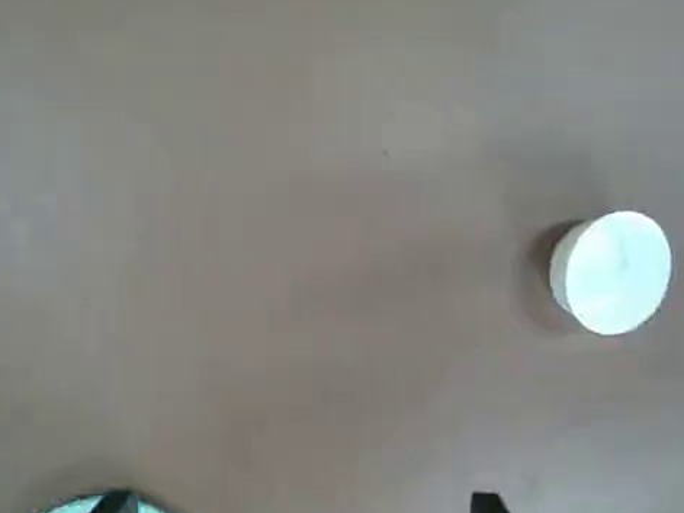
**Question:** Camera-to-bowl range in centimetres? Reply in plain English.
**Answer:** The estimated depth of the bowl from the camera is 57.2 centimetres.

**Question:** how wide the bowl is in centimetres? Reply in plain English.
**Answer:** The breadth of the bowl is about 11.9 centimetres.

